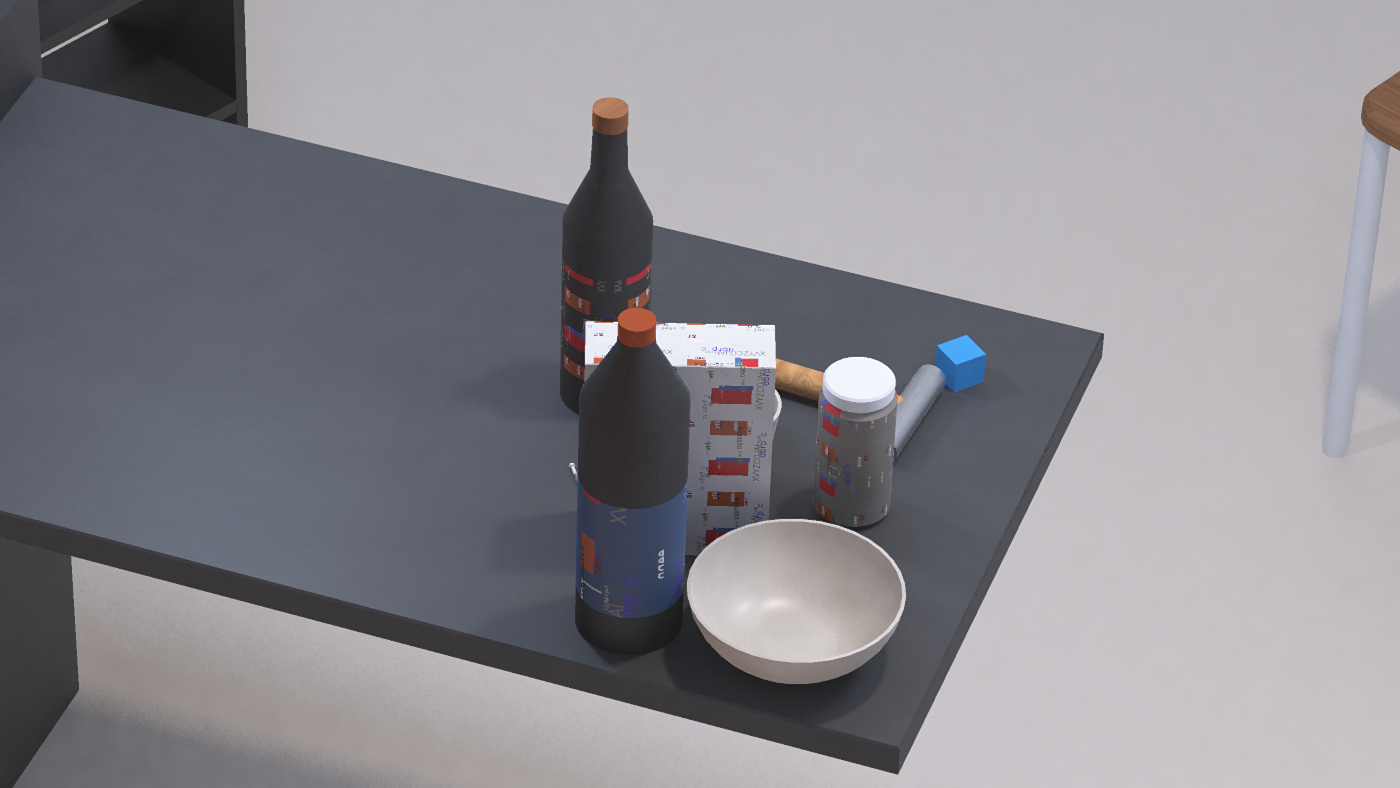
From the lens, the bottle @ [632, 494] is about 4.2 meters away.
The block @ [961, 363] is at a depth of 4.5 meters.
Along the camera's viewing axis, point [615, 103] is 4.3 meters out.
